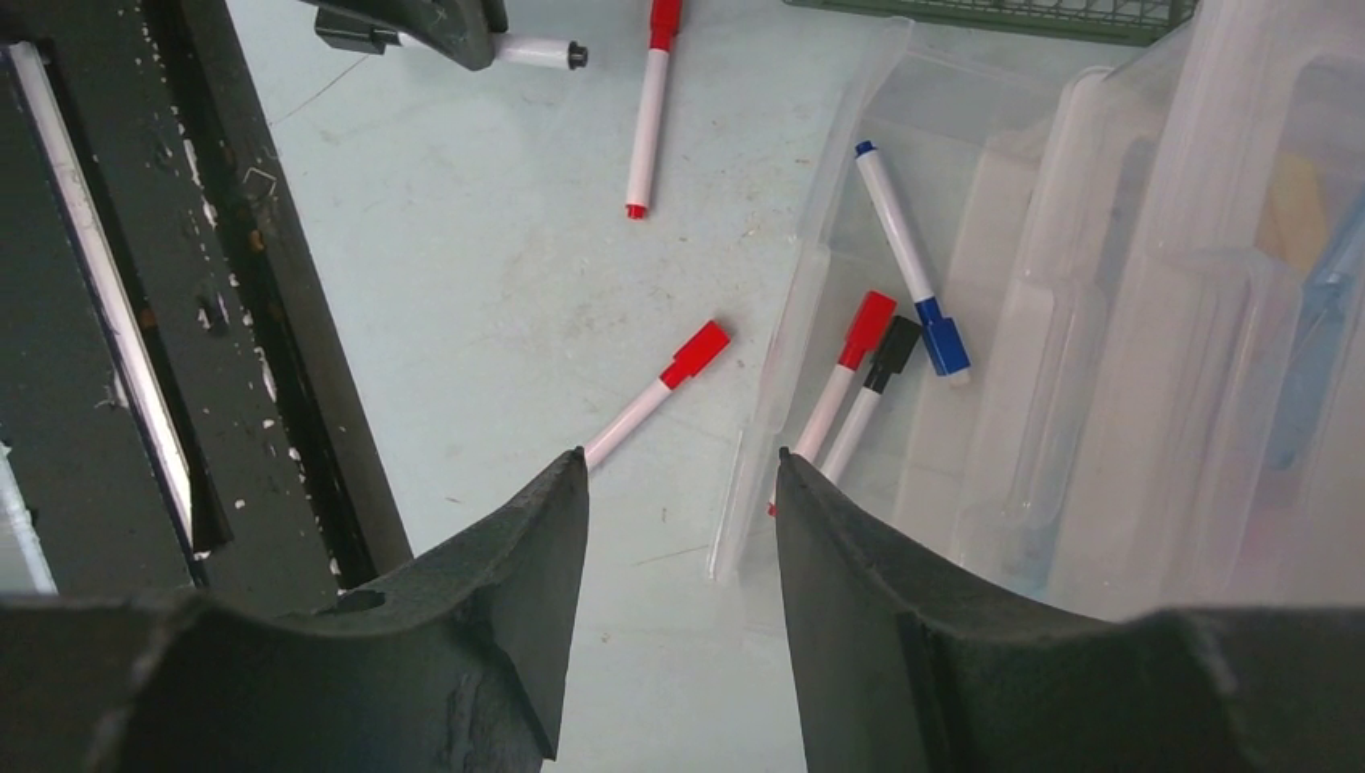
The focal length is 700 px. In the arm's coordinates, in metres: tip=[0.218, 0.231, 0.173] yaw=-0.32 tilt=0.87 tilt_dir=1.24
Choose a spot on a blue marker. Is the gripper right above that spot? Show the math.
Blue marker: pixel (950, 361)
Going straight down, the gripper lands at: (677, 414)
Gap right in the picture ≈ 0.114 m
Gap up in the picture ≈ 0.024 m
Picture right, in the arm's axes = (cos(yaw), sin(yaw)) = (cos(-0.32), sin(-0.32)) = (0.949, -0.315)
Picture up, in the arm's axes = (-sin(yaw), cos(yaw)) = (0.315, 0.949)
Move = gap right · picture right + gap up · picture up = 0.114 · (0.949, -0.315) + 0.024 · (0.315, 0.949) = (0.116, -0.013) m
Goal = tip + move = (0.218, 0.231) + (0.116, -0.013) = (0.334, 0.218) m
Distance to move = √(0.116² + (-0.013)²) = 0.117 m
Lined up (within 0.02 m)? 0.117 ≥ 0.02, so no
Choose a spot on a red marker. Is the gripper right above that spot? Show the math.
Red marker: pixel (874, 314)
Going straight down, the gripper lands at: (677, 414)
Gap right in the picture ≈ 0.083 m
Gap up in the picture ≈ 0.043 m
Picture right, in the arm's axes = (cos(yaw), sin(yaw)) = (cos(-0.32), sin(-0.32)) = (0.949, -0.315)
Picture up, in the arm's axes = (-sin(yaw), cos(yaw)) = (0.315, 0.949)
Move = gap right · picture right + gap up · picture up = 0.083 · (0.949, -0.315) + 0.043 · (0.315, 0.949) = (0.092, 0.015) m
Goal = tip + move = (0.218, 0.231) + (0.092, 0.015) = (0.310, 0.246) m
Distance to move = √(0.092² + 0.015²) = 0.093 m
Lined up (within 0.02 m)? 0.093 ≥ 0.02, so no
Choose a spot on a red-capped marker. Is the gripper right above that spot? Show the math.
Red-capped marker: pixel (709, 342)
Going straight down, the gripper lands at: (677, 414)
Gap right in the picture ≈ 0.014 m
Gap up in the picture ≈ 0.032 m
Picture right, in the arm's axes = (cos(yaw), sin(yaw)) = (cos(-0.32), sin(-0.32)) = (0.949, -0.315)
Picture up, in the arm's axes = (-sin(yaw), cos(yaw)) = (0.315, 0.949)
Move = gap right · picture right + gap up · picture up = 0.014 · (0.949, -0.315) + 0.032 · (0.315, 0.949) = (0.023, 0.026) m
Goal = tip + move = (0.218, 0.231) + (0.023, 0.026) = (0.241, 0.257) m
Distance to move = √(0.023² + 0.026²) = 0.035 m
Lined up (within 0.02 m)? 0.035 ≥ 0.02, so no
